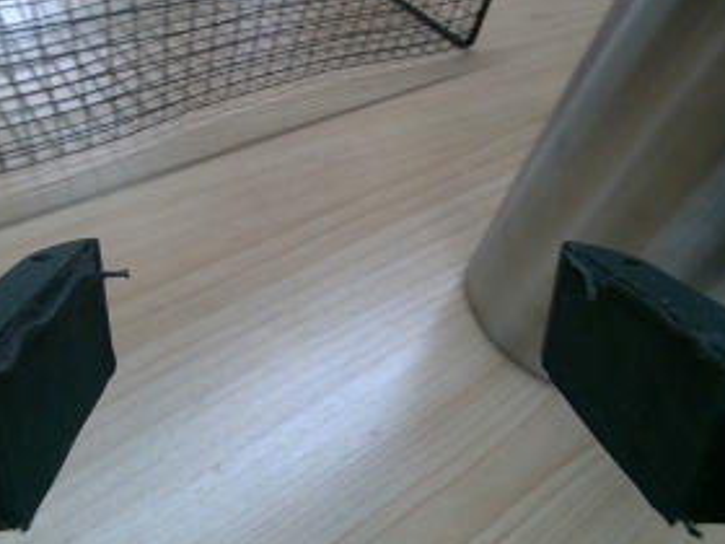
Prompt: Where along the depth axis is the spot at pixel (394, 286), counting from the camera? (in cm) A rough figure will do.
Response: Maybe 24 cm.

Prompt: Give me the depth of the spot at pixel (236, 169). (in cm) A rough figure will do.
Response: Close to 27 cm.

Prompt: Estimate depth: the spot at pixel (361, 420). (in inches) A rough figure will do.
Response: 8 in from the camera.

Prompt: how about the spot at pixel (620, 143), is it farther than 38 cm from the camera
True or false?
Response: false

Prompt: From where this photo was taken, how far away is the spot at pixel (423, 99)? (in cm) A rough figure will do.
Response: The camera is 35 cm from the spot at pixel (423, 99).

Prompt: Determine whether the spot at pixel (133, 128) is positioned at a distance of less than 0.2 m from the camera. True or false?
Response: false

